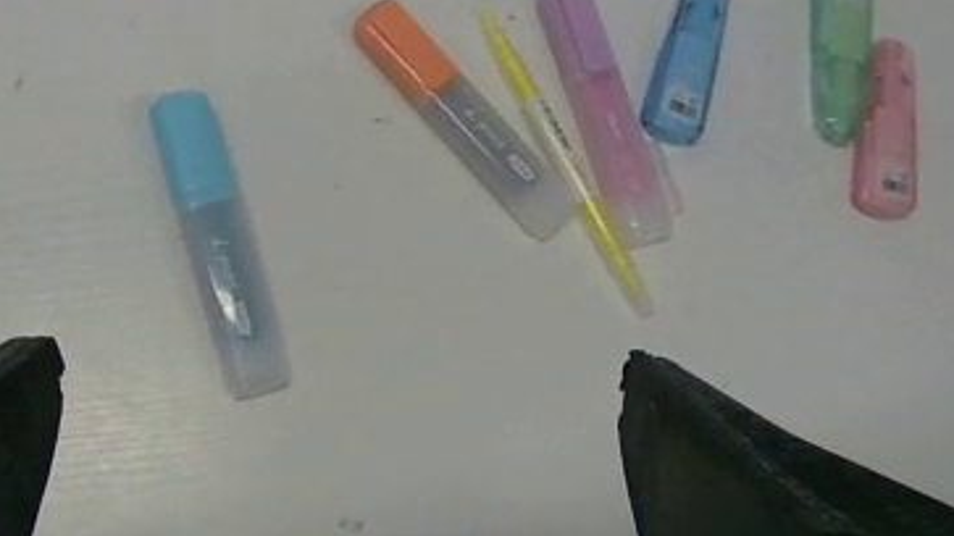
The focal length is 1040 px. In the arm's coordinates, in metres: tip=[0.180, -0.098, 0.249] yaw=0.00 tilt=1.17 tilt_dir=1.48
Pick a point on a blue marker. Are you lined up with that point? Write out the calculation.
Blue marker: pixel (681, 80)
Spot straight below the gripper: (226, 478)
Error right in the image ≈ 0.183 m
Error up in the image ≈ 0.168 m
Image right, in the arm's axes = (cos(yaw), sin(yaw)) = (cos(0.00), sin(0.00)) = (1.000, 0.000)
Image up, in the arm's axes = (-sin(yaw), cos(yaw)) = (0.000, 1.000)
Move = error right × image right + error up × image up = 0.183 × (1.000, 0.000) + 0.168 × (0.000, 1.000) = (0.183, 0.168) m
Goal = tip + move = (0.180, -0.098) + (0.183, 0.168) = (0.363, 0.070) m
Length of the move = √(0.183² + 0.168²) = 0.248 m
Lined up (within 0.02 m)? 0.248 ≥ 0.02, so no
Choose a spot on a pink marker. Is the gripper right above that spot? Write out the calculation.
Pink marker: pixel (618, 151)
Spot straight below the gripper: (226, 478)
Error right in the image ≈ 0.153 m
Error up in the image ≈ 0.134 m
Image right, in the arm's axes = (cos(yaw), sin(yaw)) = (cos(0.00), sin(0.00)) = (1.000, 0.000)
Image up, in the arm's axes = (-sin(yaw), cos(yaw)) = (0.000, 1.000)
Move = error right × image right + error up × image up = 0.153 × (1.000, 0.000) + 0.134 × (0.000, 1.000) = (0.153, 0.134) m
Goal = tip + move = (0.180, -0.098) + (0.153, 0.134) = (0.333, 0.036) m
Length of the move = √(0.153² + 0.134²) = 0.203 m
Lined up (within 0.02 m)? 0.203 ≥ 0.02, so no
